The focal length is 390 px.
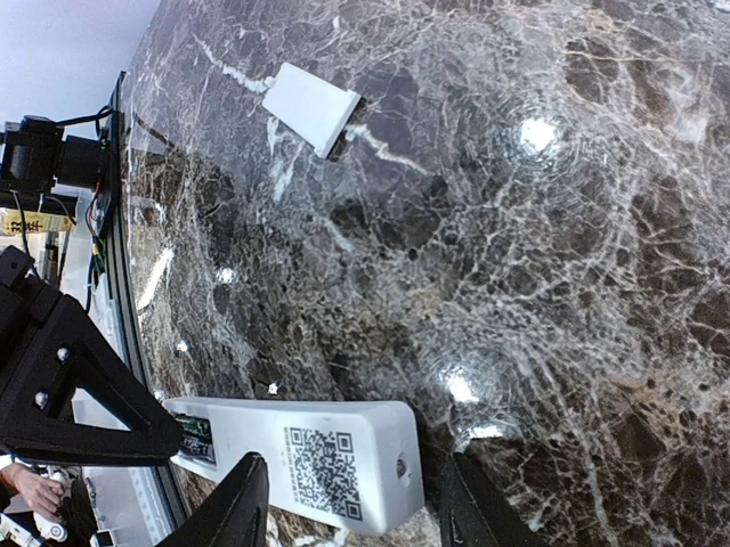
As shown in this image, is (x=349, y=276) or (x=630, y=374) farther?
(x=349, y=276)

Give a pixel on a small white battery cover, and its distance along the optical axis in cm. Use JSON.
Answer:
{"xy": [310, 108], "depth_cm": 14.5}

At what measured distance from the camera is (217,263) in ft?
0.617

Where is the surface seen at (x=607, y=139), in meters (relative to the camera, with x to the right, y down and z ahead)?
(0.059, -0.031, 0.074)

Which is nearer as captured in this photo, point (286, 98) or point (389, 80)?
point (389, 80)

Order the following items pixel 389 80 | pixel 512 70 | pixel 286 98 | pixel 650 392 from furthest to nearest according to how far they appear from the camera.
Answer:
pixel 286 98 → pixel 389 80 → pixel 512 70 → pixel 650 392

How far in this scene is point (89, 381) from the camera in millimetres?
149

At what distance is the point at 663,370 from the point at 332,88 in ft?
0.455

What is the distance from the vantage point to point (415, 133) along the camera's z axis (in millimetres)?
112

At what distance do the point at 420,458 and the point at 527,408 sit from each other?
3.6 cm

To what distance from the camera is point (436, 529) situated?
97mm

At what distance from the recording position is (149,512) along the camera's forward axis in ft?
0.845

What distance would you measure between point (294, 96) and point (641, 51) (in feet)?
0.427

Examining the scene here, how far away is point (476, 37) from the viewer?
0.324 feet

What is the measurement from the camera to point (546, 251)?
0.084 metres

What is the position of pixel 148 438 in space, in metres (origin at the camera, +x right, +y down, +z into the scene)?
(-0.087, 0.069, 0.139)

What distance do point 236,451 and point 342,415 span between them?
60mm

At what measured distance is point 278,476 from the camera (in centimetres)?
11.1
